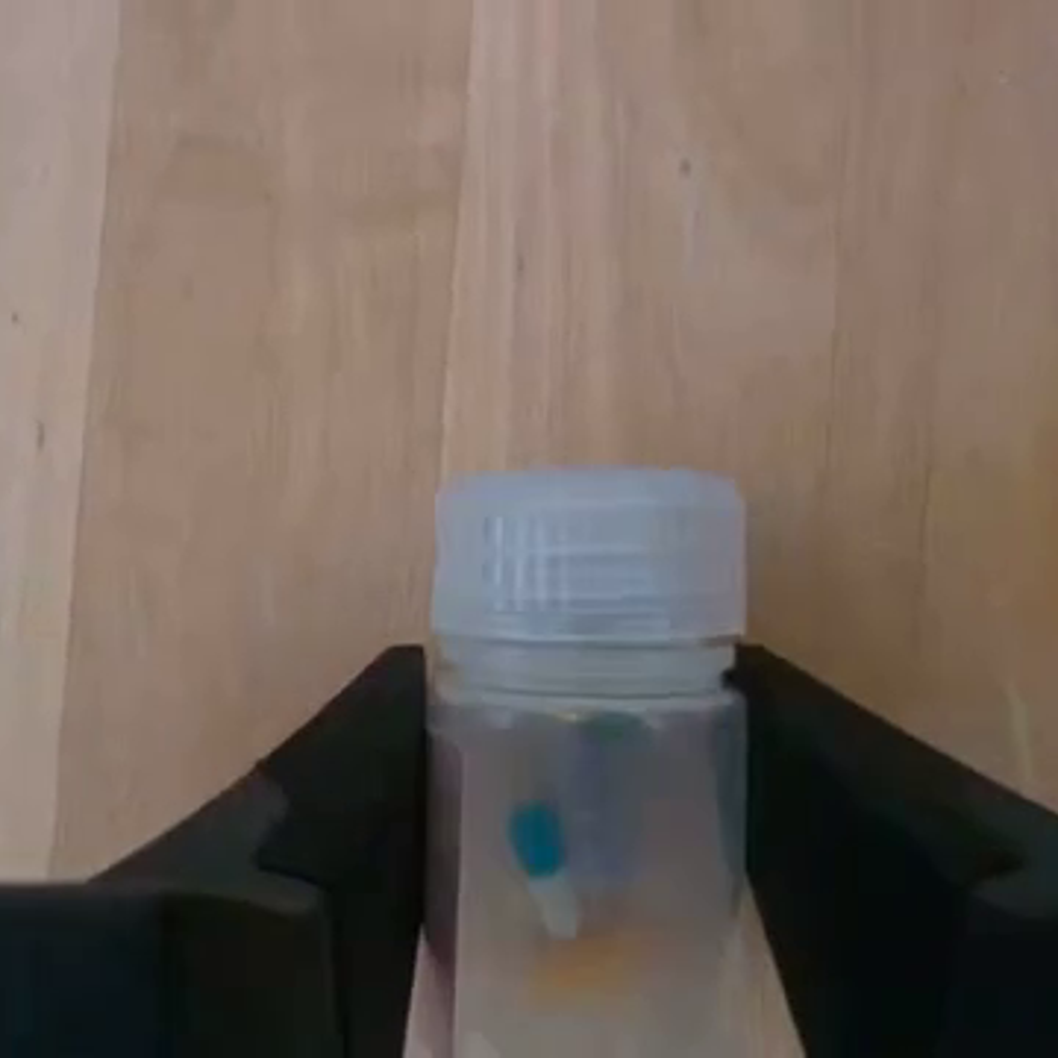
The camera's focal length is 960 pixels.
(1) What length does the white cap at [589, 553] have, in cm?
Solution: 3.2 cm.
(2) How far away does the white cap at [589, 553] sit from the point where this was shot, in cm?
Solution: 9.2 cm.
